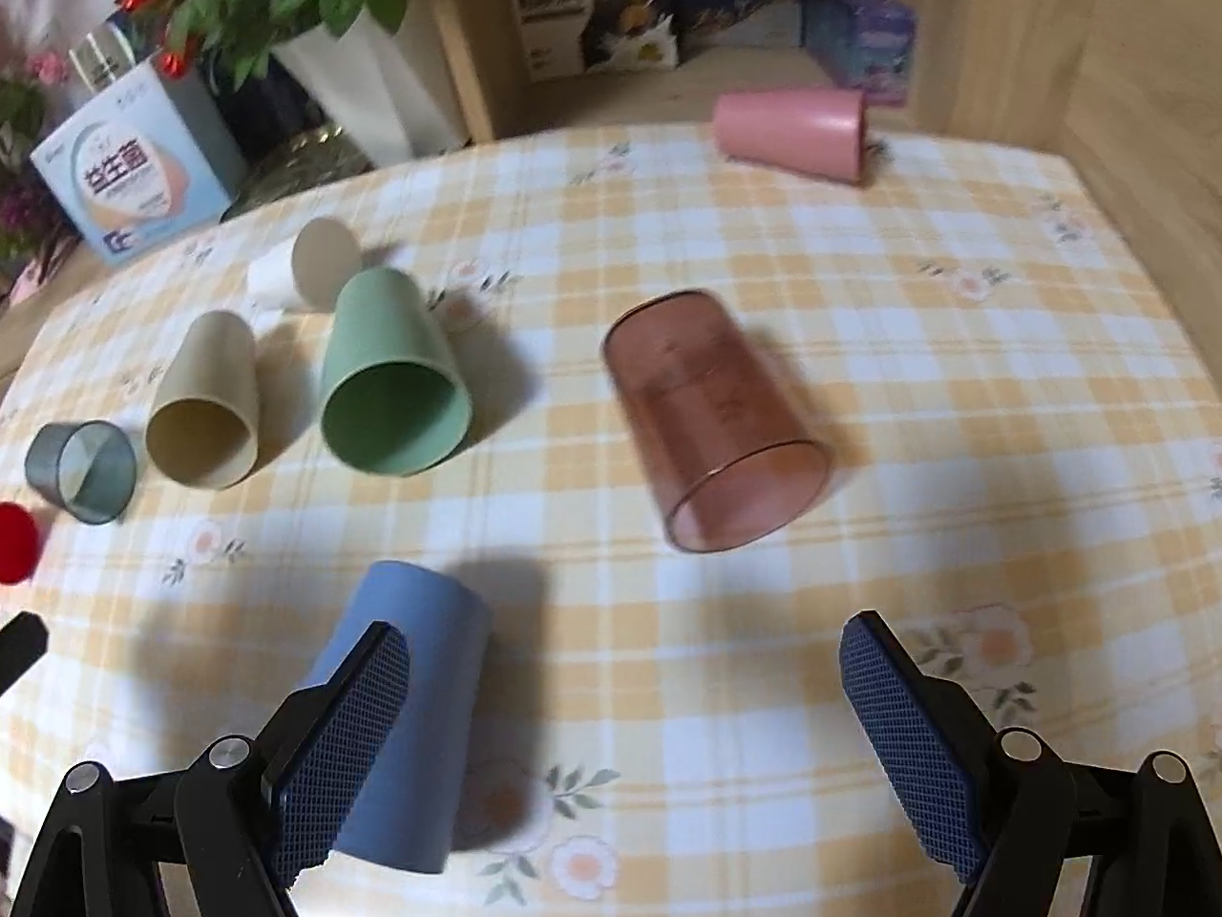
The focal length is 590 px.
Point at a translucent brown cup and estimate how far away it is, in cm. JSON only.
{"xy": [689, 402], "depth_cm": 21.1}
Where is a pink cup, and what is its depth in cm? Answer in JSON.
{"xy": [801, 130], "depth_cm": 34.1}
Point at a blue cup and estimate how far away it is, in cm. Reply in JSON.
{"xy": [398, 824], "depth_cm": 14.9}
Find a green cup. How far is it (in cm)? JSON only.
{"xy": [392, 389], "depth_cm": 30.4}
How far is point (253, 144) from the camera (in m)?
0.582
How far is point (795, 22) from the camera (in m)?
0.546
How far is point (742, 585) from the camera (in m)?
0.237
